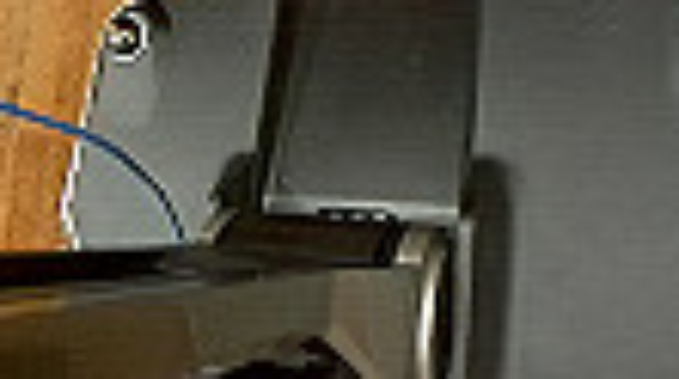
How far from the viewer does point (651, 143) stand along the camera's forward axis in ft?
1.244

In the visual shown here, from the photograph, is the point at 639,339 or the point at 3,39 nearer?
the point at 639,339

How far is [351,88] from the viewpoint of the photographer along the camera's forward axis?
0.507 meters

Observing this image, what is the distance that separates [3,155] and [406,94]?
95.2 centimetres

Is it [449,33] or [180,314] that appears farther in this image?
[449,33]

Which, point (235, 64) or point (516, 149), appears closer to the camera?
point (516, 149)

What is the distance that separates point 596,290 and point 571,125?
0.113m

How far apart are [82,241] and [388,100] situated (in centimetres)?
34.8

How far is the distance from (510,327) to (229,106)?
1.031ft

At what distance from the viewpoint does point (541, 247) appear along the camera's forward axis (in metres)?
0.386

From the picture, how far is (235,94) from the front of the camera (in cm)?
52.3

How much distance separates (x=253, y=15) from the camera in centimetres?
52.7

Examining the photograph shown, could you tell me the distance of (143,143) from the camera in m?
0.567

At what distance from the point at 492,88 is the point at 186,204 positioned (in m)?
0.295

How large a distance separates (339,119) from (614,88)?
22.0 centimetres

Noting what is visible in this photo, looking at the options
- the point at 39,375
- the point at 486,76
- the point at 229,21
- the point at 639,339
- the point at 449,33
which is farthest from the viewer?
the point at 229,21

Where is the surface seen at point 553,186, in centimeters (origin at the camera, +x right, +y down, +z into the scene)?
(14.7, -0.2, 39.1)

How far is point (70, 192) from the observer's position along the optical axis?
57.7 cm

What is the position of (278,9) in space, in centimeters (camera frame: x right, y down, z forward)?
(-5.9, -17.3, 52.2)

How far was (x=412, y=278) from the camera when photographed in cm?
32.8

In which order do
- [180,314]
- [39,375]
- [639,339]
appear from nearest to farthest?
[39,375], [180,314], [639,339]

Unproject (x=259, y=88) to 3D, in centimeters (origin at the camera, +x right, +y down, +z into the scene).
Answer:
(-7.5, -9.5, 51.4)

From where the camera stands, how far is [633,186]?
14.94 inches
